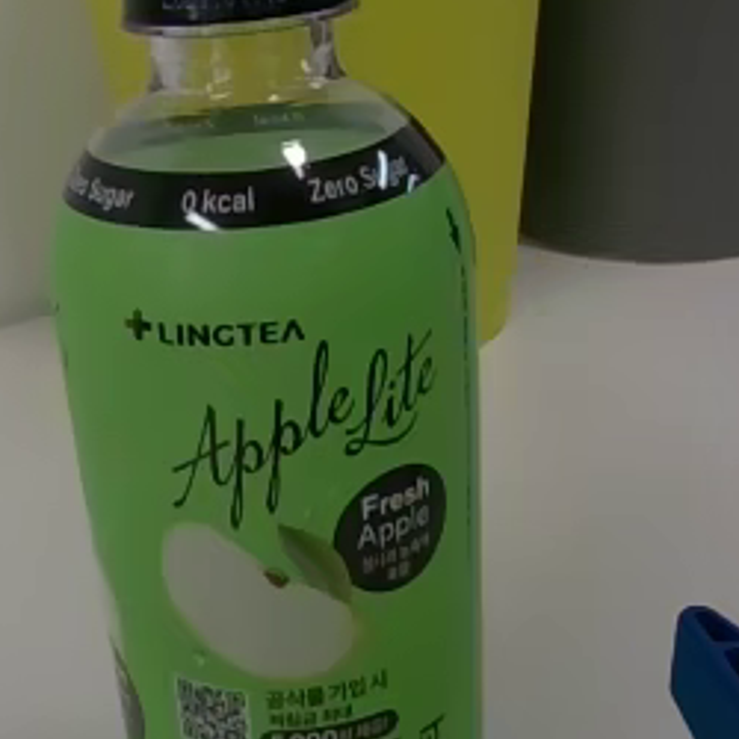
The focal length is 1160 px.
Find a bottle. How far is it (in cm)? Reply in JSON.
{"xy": [264, 311], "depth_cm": 14.5}
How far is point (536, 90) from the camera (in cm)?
55.3
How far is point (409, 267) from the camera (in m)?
0.150
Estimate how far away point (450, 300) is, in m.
0.157
